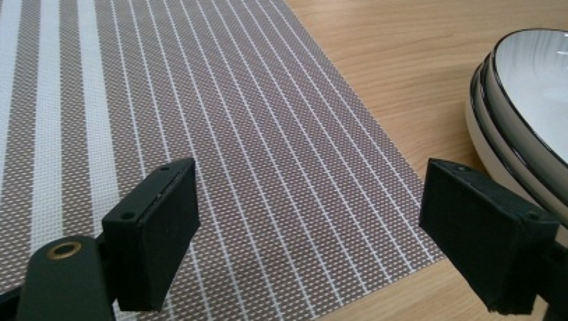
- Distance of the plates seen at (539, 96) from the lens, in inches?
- approximately 7.9 inches
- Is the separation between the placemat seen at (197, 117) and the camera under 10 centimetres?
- no
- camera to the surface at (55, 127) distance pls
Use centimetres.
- approximately 15.4 centimetres
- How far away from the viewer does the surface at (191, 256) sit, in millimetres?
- approximately 127 millimetres
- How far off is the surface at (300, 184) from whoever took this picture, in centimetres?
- approximately 15.6 centimetres
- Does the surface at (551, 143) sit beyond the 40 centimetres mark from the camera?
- no
